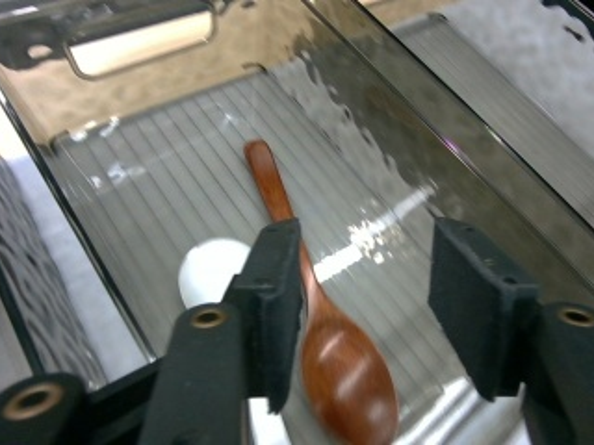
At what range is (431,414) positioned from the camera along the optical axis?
19.9 cm

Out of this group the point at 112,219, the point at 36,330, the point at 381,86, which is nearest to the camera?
the point at 36,330

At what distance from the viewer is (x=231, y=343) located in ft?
0.209

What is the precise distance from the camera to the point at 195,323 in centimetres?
7.0

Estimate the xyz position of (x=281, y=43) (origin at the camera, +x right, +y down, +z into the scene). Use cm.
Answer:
(-1.0, -11.9, 26.9)

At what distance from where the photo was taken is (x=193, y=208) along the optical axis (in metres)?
0.240

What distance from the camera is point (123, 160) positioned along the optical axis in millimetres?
250

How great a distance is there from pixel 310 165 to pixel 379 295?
3.73 inches

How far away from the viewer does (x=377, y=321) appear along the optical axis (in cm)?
21.8

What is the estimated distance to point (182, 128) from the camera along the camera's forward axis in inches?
10.43

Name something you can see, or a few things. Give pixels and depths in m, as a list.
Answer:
- white spoon (208, 269): 0.204 m
- brown wooden spoon (340, 362): 0.188 m

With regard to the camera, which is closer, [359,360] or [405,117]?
[359,360]

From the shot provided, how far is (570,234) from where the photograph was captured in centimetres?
17.4

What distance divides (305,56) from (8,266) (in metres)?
0.191

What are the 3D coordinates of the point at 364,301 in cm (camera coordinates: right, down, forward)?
(3.8, 4.4, 22.3)

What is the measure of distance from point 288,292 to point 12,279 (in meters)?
0.113

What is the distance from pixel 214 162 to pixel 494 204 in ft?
0.540

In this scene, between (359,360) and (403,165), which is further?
(403,165)
